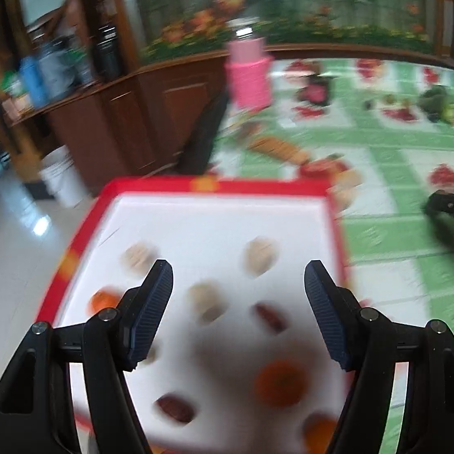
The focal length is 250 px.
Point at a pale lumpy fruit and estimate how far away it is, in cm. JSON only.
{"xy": [260, 256], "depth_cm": 20.8}
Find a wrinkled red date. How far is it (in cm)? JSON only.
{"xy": [272, 317], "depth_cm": 18.5}
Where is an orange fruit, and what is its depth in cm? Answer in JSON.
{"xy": [281, 384], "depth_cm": 12.8}
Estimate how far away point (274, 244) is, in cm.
24.0
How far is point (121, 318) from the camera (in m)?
0.07
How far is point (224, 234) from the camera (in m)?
0.25
